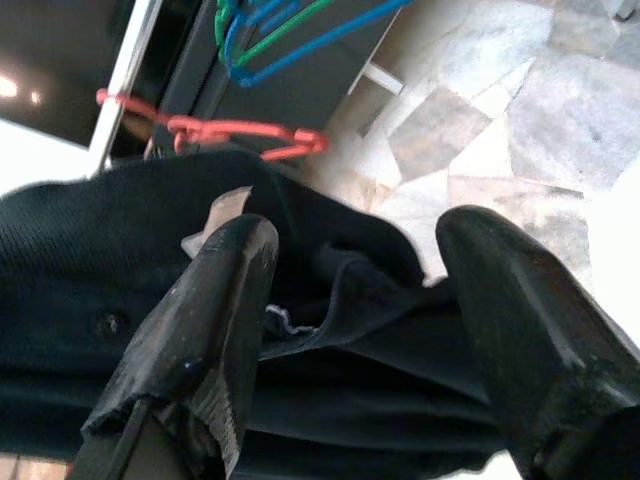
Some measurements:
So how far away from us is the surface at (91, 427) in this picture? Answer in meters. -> It's about 0.058 m away.
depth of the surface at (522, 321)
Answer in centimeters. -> Depth: 6.6 cm.
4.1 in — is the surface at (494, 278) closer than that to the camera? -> Yes
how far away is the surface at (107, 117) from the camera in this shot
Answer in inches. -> 17.8 in from the camera.
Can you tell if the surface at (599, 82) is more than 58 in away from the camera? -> No
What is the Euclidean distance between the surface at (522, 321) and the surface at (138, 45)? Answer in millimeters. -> Just about 462 mm.
